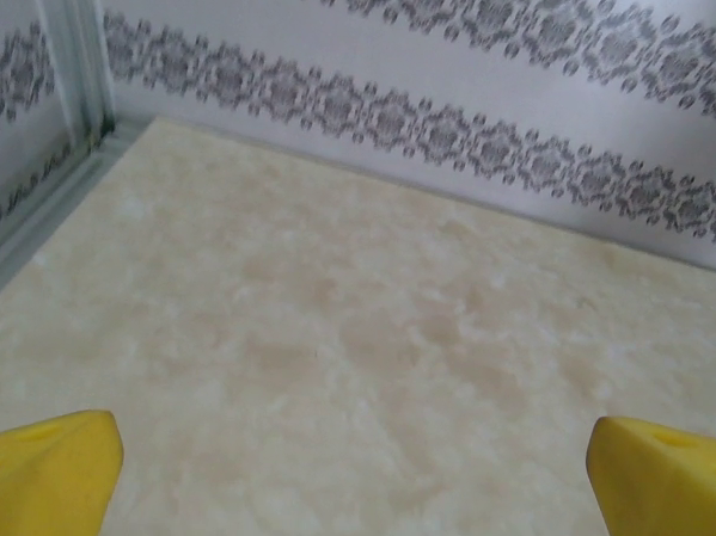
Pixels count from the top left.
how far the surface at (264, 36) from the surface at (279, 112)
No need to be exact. About 8 centimeters.
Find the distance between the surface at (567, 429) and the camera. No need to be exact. About 38 centimeters.
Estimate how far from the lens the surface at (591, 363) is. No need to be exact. About 44 centimeters.
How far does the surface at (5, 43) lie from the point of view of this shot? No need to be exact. About 40 centimeters.
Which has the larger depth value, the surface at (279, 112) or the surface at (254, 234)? The surface at (279, 112).
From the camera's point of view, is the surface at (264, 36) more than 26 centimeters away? Yes.
